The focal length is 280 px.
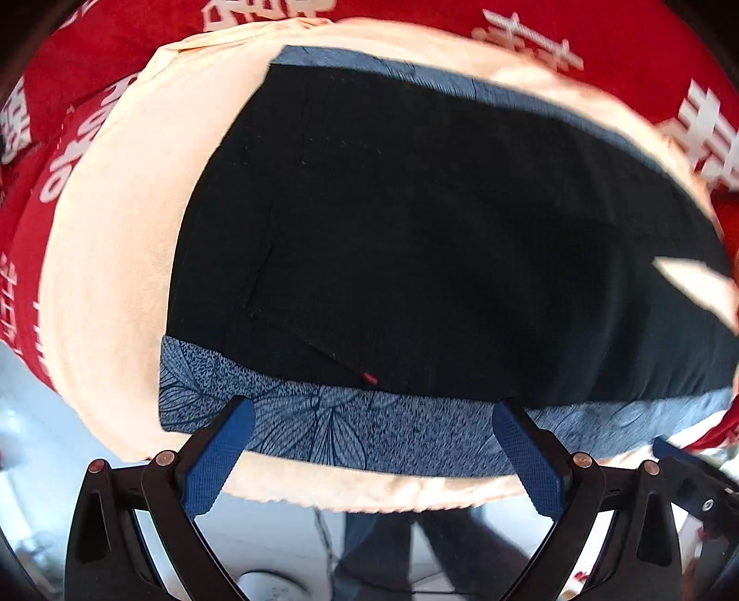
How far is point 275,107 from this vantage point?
18.4 centimetres

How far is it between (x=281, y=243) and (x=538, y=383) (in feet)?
0.620

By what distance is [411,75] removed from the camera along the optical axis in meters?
0.206

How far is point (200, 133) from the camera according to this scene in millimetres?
183

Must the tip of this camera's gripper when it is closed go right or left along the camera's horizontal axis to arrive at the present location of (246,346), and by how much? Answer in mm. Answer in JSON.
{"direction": "left", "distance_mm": 72}

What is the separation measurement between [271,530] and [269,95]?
929 mm

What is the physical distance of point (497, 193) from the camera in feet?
0.597

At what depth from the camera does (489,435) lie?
0.545 ft

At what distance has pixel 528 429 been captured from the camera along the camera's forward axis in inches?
3.24

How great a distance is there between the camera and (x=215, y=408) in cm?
15.1

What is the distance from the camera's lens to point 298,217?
0.163 meters

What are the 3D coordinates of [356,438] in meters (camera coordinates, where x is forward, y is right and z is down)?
(0.161, -0.008, 0.075)

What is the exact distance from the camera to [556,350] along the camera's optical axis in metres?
0.164

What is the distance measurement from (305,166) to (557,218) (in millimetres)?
194

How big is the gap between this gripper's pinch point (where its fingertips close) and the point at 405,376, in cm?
3.8

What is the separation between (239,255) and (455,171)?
0.524ft

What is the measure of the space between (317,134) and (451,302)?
0.509ft

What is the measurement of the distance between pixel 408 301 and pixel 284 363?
0.080 m

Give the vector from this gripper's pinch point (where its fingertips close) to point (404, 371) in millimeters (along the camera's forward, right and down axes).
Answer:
(32, 20, -2)

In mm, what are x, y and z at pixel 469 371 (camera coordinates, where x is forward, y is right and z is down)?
(164, 60, 35)

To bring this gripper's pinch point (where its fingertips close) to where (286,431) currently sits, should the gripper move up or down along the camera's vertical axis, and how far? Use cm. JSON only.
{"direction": "down", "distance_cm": 3.5}

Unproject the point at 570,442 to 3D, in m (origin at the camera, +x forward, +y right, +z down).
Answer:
(0.166, 0.156, 0.099)
